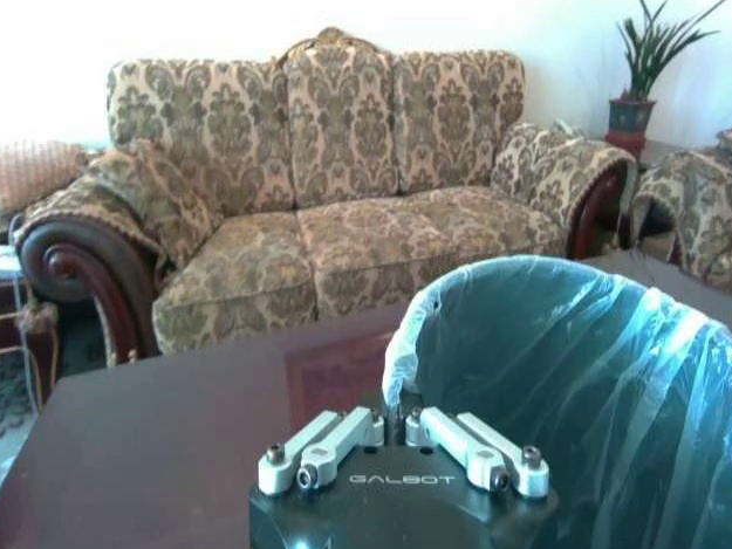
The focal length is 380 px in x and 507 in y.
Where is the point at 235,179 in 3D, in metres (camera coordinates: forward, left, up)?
(1.697, 0.576, 0.317)

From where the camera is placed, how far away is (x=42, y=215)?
1.106 metres

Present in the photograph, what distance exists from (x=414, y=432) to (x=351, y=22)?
6.838 ft

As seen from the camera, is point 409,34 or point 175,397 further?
point 409,34

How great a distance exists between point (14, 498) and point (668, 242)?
2.057m

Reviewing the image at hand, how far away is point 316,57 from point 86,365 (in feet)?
4.314

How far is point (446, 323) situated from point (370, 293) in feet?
3.588

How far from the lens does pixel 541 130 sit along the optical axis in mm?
1899

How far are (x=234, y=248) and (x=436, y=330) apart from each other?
4.156 feet

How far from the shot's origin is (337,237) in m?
1.495

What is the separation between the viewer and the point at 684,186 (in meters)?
1.426

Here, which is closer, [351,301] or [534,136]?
[351,301]

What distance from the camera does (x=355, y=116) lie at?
5.979ft

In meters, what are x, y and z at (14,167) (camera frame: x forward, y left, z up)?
(1.401, 1.286, 0.292)

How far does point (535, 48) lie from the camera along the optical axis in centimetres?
232.4

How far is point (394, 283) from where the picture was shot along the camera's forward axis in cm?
138.7

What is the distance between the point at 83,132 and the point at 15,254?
2.880 feet

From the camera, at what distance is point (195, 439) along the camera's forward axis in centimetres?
68.1

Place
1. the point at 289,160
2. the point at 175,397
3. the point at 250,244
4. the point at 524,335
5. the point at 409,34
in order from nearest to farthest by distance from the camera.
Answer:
the point at 524,335, the point at 175,397, the point at 250,244, the point at 289,160, the point at 409,34

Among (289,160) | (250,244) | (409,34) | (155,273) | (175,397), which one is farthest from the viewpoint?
(409,34)

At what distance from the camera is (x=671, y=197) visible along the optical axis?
1.428 m

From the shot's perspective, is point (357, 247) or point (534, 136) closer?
point (357, 247)

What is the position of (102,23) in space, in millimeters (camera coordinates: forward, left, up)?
(1701, 1174, 838)
